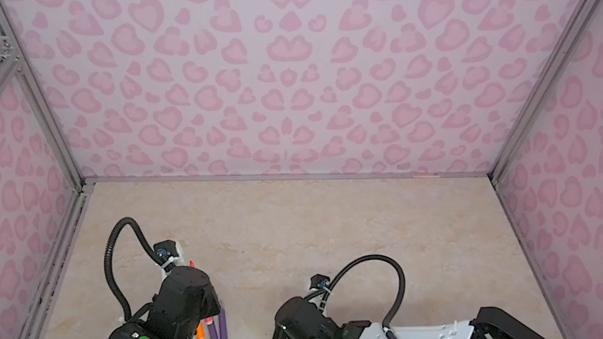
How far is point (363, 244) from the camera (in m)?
1.084
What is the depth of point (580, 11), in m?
0.894
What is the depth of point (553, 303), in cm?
102.5
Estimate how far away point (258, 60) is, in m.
1.002
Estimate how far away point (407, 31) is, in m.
0.956
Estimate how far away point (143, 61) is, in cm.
100.1
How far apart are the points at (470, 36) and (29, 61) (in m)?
0.975
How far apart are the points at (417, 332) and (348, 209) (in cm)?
61.9
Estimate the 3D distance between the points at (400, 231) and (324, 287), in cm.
40.0
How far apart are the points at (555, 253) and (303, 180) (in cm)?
63.9
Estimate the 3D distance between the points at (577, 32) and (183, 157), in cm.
95.1
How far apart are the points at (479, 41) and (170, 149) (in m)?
0.792
